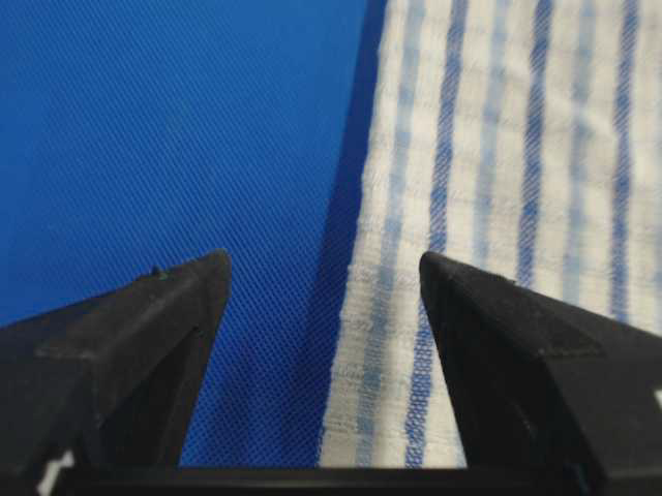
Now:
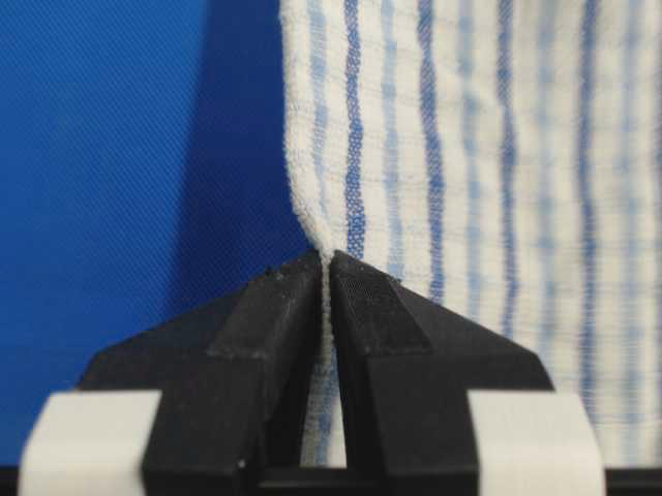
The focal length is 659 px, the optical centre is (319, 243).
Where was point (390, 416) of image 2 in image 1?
on the gripper
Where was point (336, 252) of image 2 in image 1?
moved
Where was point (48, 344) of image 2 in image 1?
hidden
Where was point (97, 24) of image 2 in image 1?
[217, 38]
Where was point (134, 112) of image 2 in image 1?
[248, 127]
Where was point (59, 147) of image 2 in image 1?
[169, 157]
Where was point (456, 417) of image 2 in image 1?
on the gripper
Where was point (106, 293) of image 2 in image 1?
hidden
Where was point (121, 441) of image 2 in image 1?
moved
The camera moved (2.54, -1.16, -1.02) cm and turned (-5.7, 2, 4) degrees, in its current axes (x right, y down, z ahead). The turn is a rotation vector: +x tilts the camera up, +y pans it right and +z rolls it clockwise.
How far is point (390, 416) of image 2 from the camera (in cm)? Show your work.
Same point in image 1: it moves with the camera, so can't triangulate
Depth by eye ≈ 7.5 cm
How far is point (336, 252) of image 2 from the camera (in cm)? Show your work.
Same point in image 1: it moved, so can't triangulate
Depth by eye ≈ 15.5 cm
